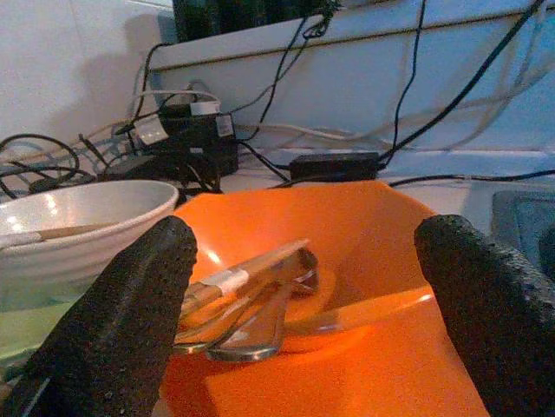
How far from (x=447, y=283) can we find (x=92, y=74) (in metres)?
0.717

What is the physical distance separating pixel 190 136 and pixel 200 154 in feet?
0.112

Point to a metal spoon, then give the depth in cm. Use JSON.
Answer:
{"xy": [260, 327], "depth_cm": 14.2}

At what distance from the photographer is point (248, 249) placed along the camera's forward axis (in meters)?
0.285

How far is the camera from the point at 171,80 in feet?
2.357

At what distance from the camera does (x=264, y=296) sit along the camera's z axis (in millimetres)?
208

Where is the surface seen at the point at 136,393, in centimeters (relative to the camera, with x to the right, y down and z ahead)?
(-2.7, 3.5, 6.6)

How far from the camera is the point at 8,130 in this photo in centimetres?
53.2

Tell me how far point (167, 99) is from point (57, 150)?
0.202 meters

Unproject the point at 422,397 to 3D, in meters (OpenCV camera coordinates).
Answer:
(0.065, 0.087, 0.160)

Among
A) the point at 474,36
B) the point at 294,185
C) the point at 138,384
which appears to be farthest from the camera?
the point at 294,185

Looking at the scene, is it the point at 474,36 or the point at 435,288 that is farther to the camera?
the point at 474,36

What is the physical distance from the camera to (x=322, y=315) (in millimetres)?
137

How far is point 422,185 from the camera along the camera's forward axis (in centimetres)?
46.7

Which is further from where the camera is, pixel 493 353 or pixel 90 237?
pixel 90 237

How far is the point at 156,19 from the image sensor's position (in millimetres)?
737

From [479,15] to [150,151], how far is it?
494 millimetres

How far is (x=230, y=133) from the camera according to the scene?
616mm
